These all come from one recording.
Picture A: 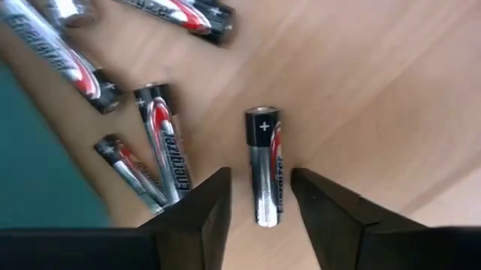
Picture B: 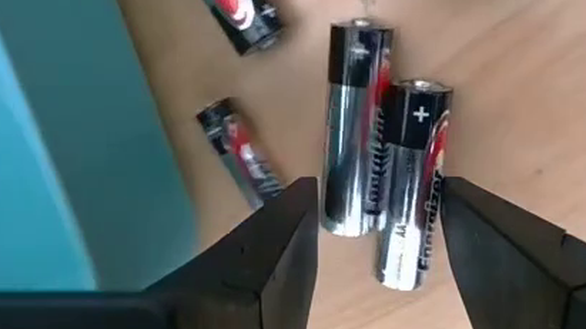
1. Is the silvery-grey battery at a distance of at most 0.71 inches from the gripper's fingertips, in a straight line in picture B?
No
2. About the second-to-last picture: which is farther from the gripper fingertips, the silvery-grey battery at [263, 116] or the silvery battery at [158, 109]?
The silvery battery
